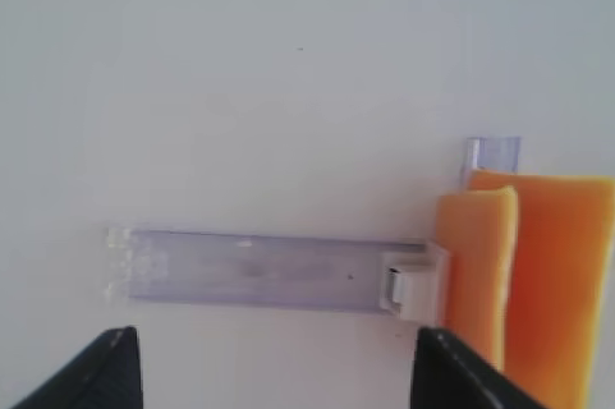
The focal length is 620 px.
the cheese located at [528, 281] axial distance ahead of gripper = 9.5 cm.
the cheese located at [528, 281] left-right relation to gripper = Right.
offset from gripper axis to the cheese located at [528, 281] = Right 9.0 cm, then down 3.5 cm.
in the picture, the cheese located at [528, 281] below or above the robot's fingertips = Above.
